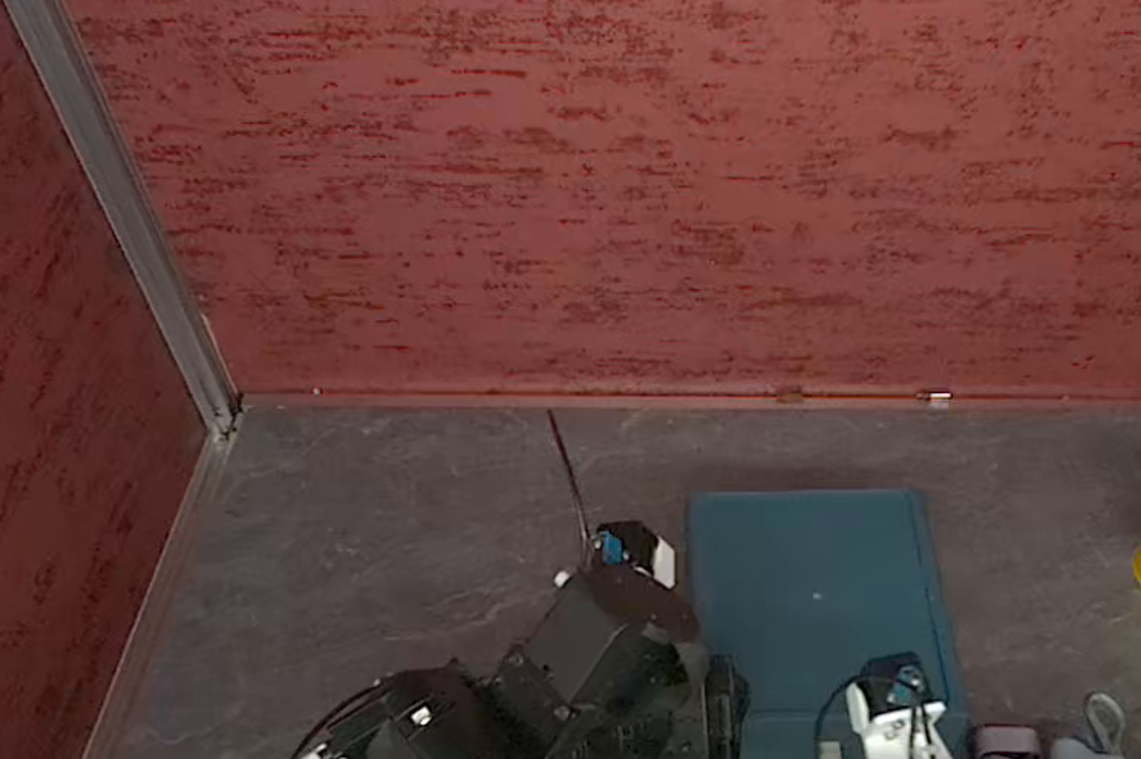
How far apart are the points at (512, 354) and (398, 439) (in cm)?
15.5
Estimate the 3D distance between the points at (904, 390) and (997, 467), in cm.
15.2
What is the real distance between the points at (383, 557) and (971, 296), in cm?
65.8
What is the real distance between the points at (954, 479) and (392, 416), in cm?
61.6
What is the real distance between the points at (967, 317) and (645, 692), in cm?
76.9
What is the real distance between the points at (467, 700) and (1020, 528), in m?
0.756
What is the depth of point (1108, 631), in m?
1.054
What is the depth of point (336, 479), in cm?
116.7
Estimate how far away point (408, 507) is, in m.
1.147
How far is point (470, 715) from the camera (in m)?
0.501
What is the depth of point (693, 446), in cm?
120.1
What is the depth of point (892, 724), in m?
0.575
